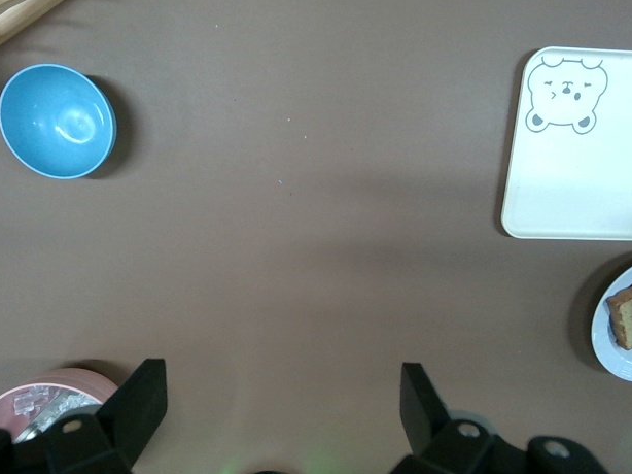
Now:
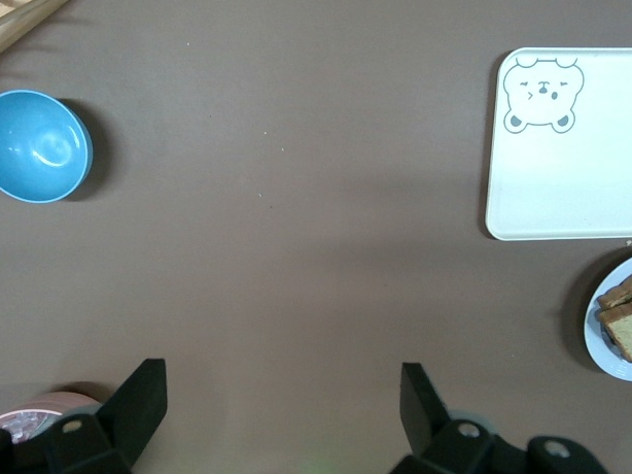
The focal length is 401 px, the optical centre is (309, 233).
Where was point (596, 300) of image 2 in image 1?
[605, 301]
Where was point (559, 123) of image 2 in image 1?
[580, 124]
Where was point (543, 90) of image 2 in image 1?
[567, 90]
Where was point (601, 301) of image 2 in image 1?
[610, 302]
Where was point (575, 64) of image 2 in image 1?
[600, 65]
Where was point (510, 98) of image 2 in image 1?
[533, 96]
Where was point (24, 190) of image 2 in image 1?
[46, 165]
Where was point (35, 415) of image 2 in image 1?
[47, 390]
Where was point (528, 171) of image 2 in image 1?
[546, 170]
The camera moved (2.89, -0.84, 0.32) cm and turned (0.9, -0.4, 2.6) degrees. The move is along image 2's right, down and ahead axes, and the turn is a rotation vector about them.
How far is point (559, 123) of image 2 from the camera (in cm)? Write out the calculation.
Match in image 1: (580, 124)
Lens distortion: small
Corrected for the turn = (580, 124) rotated by (-0.9, 0.4, -2.6) degrees = (578, 118)
Disparity in x = 578 − 559 = 19 px
Pixels from centre = 578 − 309 = 269 px
Depth = (focal length × move right − pixels from centre × move ahead) / disparity = (401 × 2.89 − 269 × 0.32) / 19 = (1158.89 − 86.08) / 19 = 1072.81 / 19 = 56.5 cm
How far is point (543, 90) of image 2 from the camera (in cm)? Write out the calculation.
Match in image 1: (567, 90)
Lens distortion: small
Corrected for the turn = (567, 90) rotated by (-0.9, 0.4, -2.6) degrees = (563, 85)
Disparity in x = 563 − 543 = 20 px
Pixels from centre = 563 − 309 = 254 px
Depth = (focal length × move right − pixels from centre × move ahead) / disparity = (401 × 2.89 − 254 × 0.32) / 20 = (1158.89 − 81.28) / 20 = 1077.61 / 20 = 53.9 cm
